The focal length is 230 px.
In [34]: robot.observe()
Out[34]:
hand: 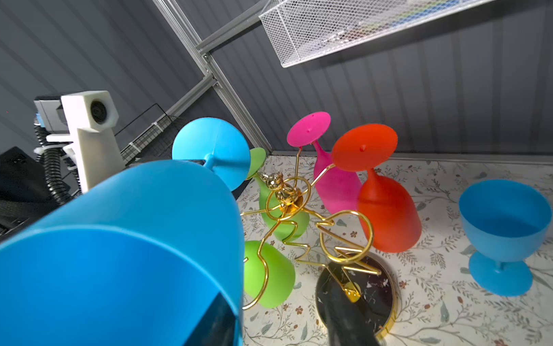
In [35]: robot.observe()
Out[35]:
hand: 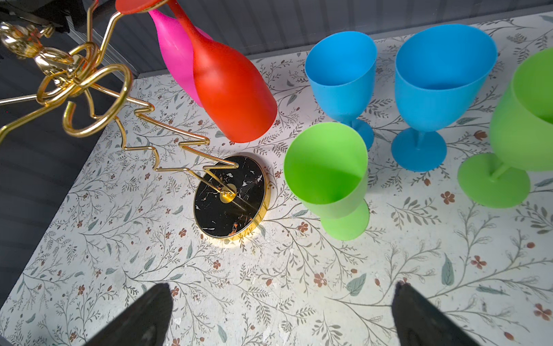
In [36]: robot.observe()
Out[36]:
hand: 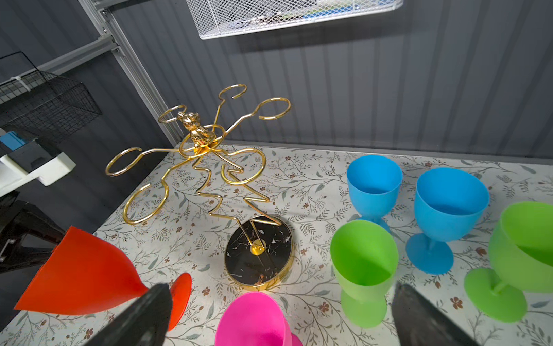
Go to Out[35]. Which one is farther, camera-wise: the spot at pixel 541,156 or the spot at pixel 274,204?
It would be the spot at pixel 274,204.
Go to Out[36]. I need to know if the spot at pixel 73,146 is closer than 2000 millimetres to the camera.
Yes.
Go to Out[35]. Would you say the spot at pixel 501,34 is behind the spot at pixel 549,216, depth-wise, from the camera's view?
Yes.
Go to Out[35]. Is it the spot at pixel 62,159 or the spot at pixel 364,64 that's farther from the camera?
My answer is the spot at pixel 62,159.
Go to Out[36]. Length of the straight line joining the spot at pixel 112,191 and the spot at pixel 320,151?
Best guess: 705 millimetres.
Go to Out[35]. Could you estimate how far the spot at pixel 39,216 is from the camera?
About 658 millimetres.
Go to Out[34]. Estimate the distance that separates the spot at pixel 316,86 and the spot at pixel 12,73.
About 733 millimetres apart.
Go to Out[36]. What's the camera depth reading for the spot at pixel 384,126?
Close to 603 millimetres.
